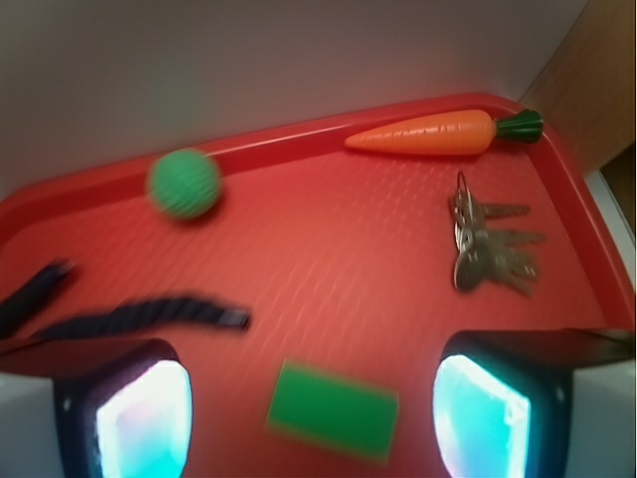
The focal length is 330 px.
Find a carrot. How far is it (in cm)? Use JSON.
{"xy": [438, 132], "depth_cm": 20.2}
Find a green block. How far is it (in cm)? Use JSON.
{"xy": [331, 412], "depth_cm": 16.4}
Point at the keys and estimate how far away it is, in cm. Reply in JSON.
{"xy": [488, 244], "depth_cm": 19.4}
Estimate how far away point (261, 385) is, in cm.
17.6
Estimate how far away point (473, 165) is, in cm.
21.9
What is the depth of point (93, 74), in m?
0.153
